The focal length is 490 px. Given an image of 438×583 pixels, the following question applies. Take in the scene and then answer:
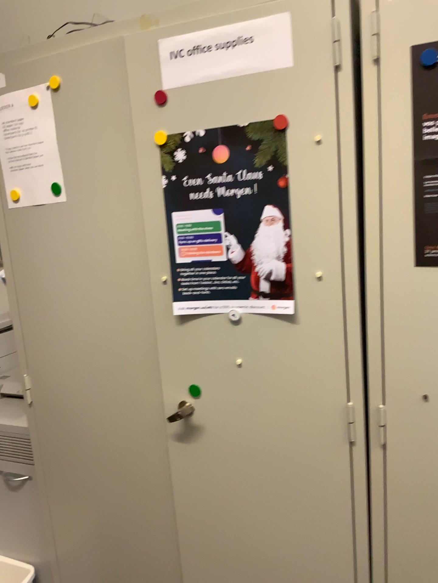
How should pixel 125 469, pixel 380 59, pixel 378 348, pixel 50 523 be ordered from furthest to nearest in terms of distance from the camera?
1. pixel 50 523
2. pixel 125 469
3. pixel 378 348
4. pixel 380 59

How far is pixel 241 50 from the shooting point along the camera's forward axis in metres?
1.02

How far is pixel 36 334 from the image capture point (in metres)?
1.42

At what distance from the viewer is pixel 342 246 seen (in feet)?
3.39

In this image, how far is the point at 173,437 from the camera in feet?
4.17

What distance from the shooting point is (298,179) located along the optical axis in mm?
1037

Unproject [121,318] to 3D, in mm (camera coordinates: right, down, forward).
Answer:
(-253, 88, 1271)

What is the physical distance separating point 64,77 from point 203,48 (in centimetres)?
39

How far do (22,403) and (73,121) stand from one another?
970 mm

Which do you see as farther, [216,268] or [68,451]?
[68,451]

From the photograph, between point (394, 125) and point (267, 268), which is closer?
point (394, 125)

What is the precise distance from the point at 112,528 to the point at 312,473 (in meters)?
0.65

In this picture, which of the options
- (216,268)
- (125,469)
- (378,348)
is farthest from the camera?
(125,469)

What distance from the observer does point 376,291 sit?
102 centimetres

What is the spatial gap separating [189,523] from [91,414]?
399mm

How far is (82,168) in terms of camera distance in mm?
1237

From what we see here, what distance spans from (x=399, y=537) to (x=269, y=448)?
0.35 m

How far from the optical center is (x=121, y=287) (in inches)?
49.3

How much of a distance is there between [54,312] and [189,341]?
16.8 inches

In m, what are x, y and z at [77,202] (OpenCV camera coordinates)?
(-0.36, -0.21, 1.26)

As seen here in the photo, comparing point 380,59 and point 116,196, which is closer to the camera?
point 380,59

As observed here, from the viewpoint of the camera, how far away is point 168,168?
1126mm

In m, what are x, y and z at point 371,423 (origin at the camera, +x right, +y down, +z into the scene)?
(0.34, 0.31, 1.08)
